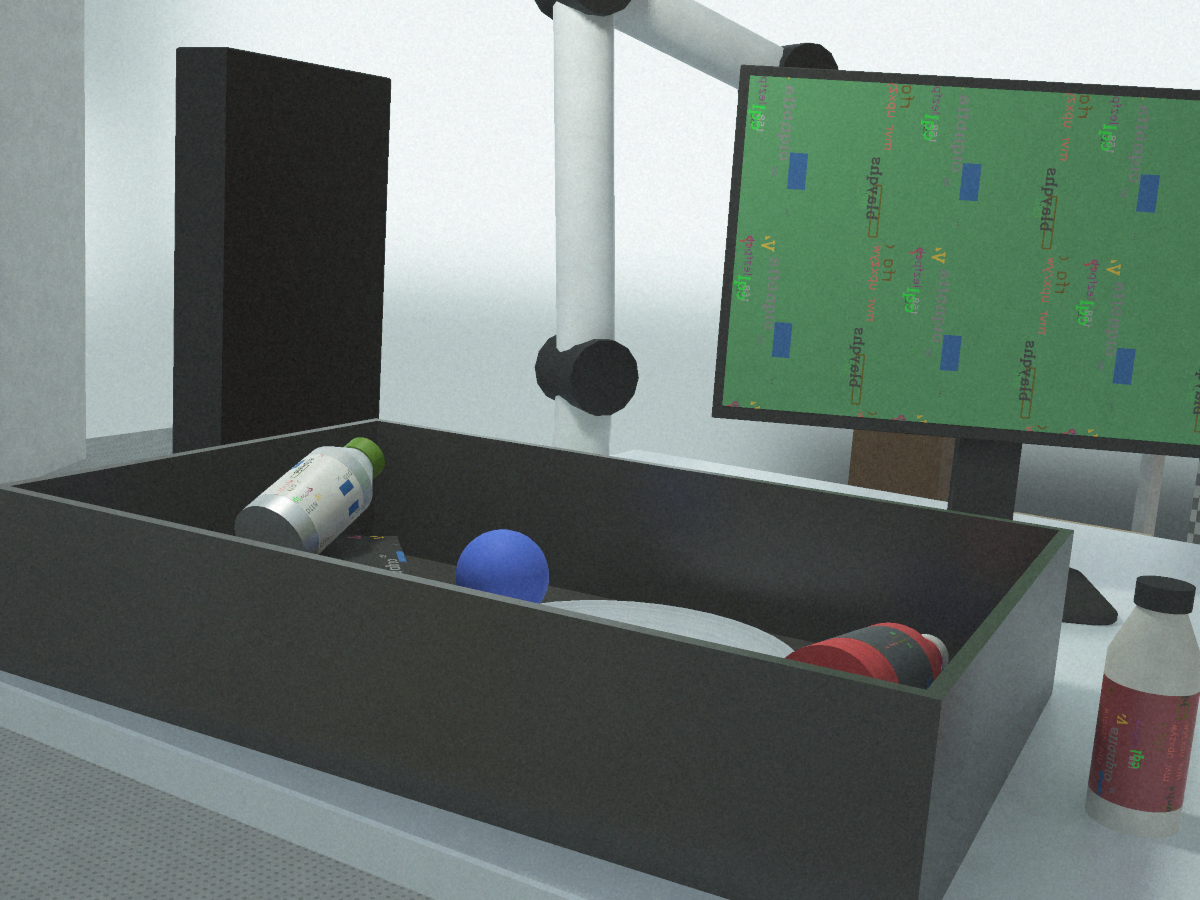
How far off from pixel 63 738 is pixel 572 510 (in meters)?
0.437

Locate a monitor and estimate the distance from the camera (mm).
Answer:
(966,269), 1145 mm

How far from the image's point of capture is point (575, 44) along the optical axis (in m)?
1.342

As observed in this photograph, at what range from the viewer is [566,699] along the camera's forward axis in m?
0.645

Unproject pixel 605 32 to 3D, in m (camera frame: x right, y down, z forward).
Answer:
(0.006, -0.430, 1.347)

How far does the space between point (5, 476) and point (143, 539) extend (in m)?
4.675

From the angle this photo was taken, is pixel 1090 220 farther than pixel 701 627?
Yes

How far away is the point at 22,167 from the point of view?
4.940m

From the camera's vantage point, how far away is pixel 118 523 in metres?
0.774

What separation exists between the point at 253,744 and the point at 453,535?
41.2cm

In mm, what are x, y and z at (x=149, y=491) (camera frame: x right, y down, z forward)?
(-322, 30, 934)

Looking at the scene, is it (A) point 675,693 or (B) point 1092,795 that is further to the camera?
(B) point 1092,795

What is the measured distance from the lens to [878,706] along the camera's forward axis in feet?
1.875

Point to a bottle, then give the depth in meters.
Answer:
(1147, 714), 0.702 meters

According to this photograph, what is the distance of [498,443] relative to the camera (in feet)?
3.636

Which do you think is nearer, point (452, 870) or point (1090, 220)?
point (452, 870)

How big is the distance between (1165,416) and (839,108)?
15.46 inches

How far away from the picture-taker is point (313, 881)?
7.562ft

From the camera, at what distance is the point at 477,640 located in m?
0.666
